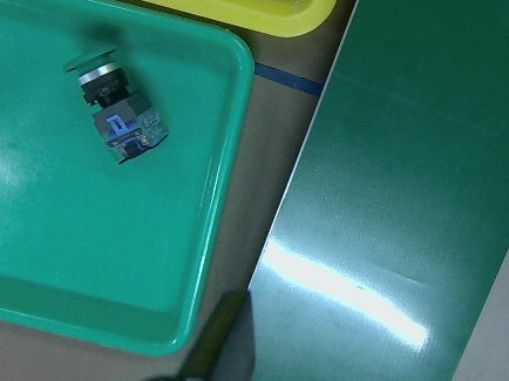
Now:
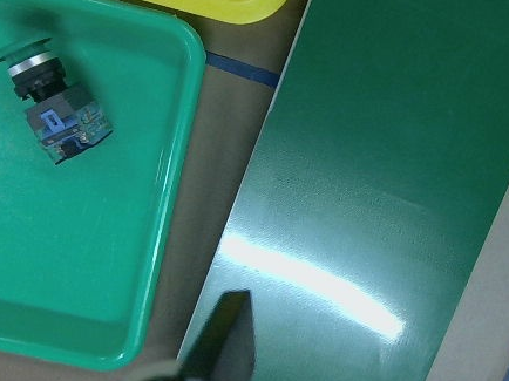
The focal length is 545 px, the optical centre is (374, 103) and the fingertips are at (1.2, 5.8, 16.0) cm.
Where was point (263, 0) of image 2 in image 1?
[307, 15]
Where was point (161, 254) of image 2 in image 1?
[210, 250]
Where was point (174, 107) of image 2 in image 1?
[224, 113]
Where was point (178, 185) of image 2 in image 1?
[227, 185]
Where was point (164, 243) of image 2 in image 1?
[214, 239]
